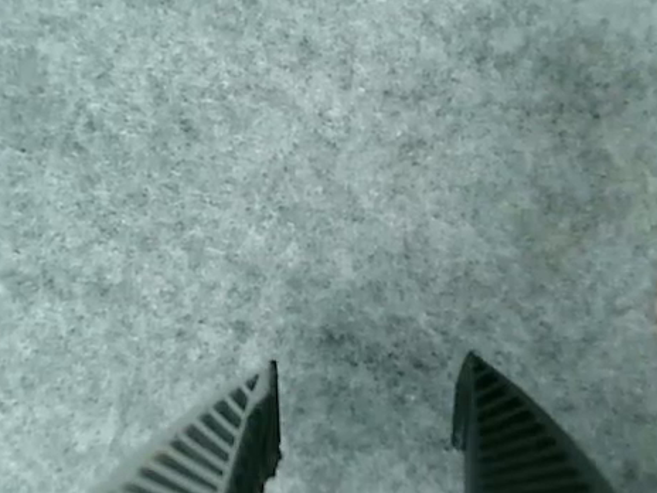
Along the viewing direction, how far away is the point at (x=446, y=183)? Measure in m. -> The point at (x=446, y=183) sits about 0.129 m away.
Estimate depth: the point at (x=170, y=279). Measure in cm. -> It's roughly 12.5 cm from the lens.
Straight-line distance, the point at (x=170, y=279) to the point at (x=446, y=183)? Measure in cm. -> 5.7 cm or so.
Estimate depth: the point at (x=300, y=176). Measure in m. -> Approximately 0.127 m.
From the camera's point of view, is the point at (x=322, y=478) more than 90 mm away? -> yes
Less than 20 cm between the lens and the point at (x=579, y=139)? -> yes
